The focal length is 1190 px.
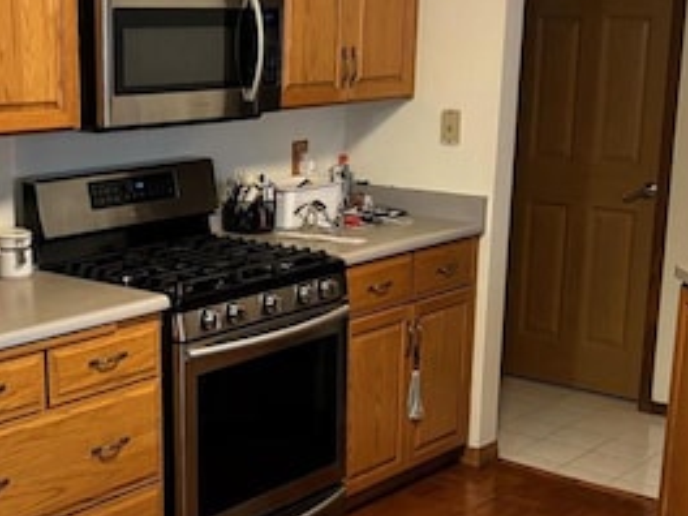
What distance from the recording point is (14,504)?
2.69 metres

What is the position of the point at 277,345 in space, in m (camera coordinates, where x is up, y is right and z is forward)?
(-0.25, -0.19, 3.36)

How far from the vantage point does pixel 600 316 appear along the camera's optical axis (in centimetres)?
534

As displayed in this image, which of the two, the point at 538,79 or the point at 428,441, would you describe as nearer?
the point at 428,441

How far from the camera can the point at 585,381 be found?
544cm

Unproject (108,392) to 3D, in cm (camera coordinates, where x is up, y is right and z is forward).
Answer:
(-34, -59, 291)

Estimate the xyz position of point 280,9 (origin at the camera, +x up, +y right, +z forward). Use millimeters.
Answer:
(765, -203, 3716)

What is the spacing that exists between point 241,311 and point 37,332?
699mm

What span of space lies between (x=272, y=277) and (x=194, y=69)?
657 mm

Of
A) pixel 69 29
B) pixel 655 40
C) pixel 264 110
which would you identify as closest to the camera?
pixel 69 29

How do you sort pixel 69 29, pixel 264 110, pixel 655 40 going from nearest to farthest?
pixel 69 29, pixel 264 110, pixel 655 40

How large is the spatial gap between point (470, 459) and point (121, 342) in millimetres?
1987

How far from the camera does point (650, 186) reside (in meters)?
5.10

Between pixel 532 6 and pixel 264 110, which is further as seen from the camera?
pixel 532 6

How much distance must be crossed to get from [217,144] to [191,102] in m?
0.62

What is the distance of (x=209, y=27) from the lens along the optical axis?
3490 mm

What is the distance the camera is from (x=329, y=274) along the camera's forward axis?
3.57 m

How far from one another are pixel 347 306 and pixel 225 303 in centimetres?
59

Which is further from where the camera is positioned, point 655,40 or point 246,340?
point 655,40

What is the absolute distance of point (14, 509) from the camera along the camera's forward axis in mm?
2694

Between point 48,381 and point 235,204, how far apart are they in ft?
4.66

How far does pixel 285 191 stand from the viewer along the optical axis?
4.12m

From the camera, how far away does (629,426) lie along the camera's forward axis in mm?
5039
